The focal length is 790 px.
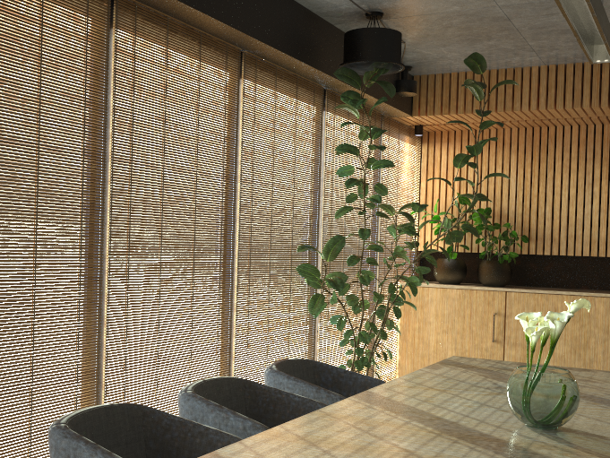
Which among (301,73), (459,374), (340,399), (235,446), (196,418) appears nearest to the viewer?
(235,446)

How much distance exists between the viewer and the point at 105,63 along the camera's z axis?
4.45 meters

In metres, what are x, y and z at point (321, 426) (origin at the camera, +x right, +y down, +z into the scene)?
(0.06, 0.80, 3.21)

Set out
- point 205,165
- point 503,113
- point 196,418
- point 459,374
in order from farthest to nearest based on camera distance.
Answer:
point 503,113 → point 205,165 → point 459,374 → point 196,418

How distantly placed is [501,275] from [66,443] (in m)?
6.58

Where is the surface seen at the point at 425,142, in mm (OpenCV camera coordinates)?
(1441, -1037, 9675)

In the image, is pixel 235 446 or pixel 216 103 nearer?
pixel 235 446

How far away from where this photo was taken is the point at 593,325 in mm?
8225

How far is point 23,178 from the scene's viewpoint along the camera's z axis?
3.90 metres

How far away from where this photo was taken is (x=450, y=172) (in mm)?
9529

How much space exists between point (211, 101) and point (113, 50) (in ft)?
3.47

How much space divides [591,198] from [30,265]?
671 cm

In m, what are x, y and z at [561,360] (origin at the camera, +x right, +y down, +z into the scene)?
(2.64, 1.36, 8.35)

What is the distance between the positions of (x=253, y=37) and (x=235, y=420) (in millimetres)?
2862

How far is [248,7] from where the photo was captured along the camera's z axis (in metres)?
5.41

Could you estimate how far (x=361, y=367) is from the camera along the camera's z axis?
23.4 ft

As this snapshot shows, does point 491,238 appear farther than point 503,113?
Yes

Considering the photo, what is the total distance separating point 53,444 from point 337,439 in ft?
3.60

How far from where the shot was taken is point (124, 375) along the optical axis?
464 centimetres

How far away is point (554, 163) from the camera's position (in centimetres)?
907

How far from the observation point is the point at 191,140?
17.2 feet

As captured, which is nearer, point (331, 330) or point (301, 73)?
point (301, 73)

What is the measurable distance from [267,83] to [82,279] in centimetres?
252
